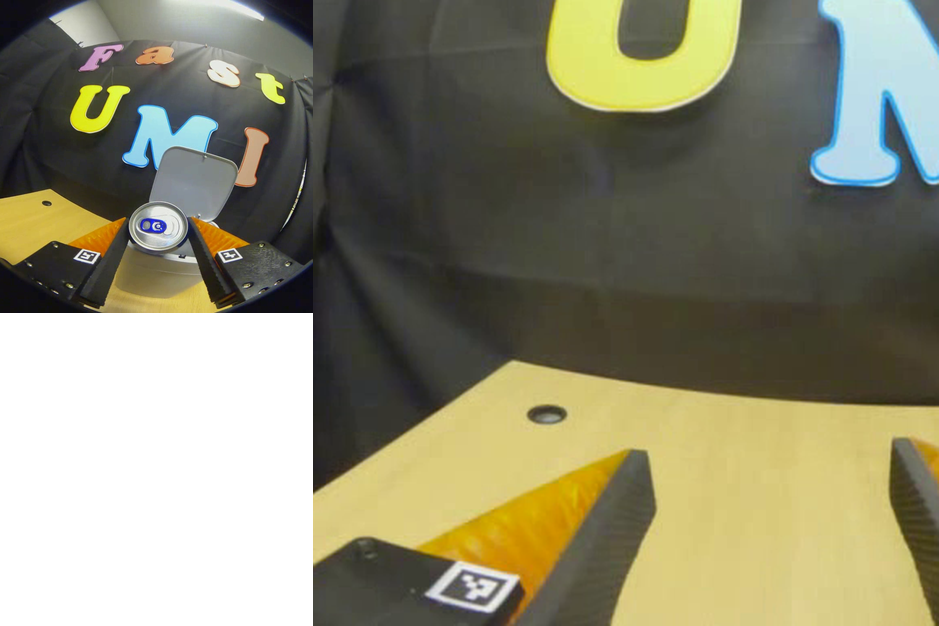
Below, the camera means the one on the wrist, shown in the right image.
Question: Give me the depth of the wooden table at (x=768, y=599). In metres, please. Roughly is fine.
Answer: The depth is 0.39 metres.

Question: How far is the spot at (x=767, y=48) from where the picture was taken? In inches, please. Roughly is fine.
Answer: I'd say 23 inches.

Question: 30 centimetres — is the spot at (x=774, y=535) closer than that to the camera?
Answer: no

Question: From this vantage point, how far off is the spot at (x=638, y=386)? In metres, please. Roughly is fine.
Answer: 0.84 metres.

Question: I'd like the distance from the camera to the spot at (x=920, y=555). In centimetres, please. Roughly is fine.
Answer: The depth is 10 centimetres.

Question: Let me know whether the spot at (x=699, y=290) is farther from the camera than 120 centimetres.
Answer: no

